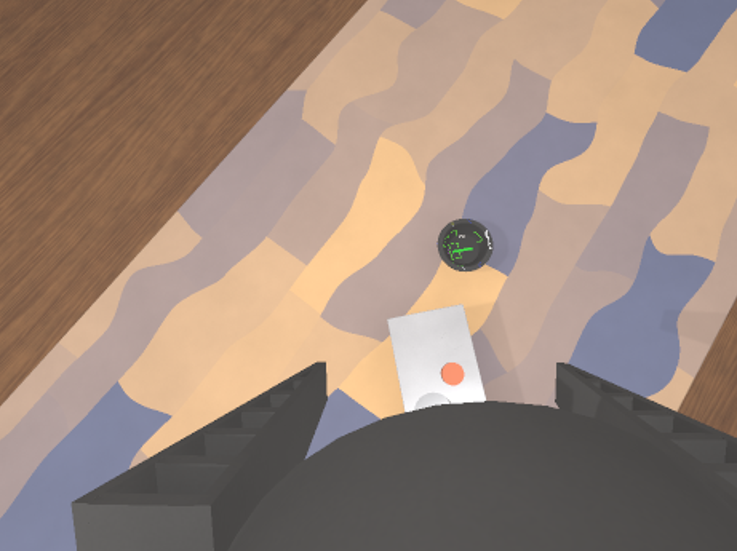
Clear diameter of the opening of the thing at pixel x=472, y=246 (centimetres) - 5 cm
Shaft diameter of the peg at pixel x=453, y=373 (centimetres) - 2 cm
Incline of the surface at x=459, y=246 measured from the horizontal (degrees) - 1°
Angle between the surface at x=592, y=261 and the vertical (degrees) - 90°
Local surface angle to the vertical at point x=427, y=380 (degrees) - 90°
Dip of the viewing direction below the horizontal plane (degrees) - 76°
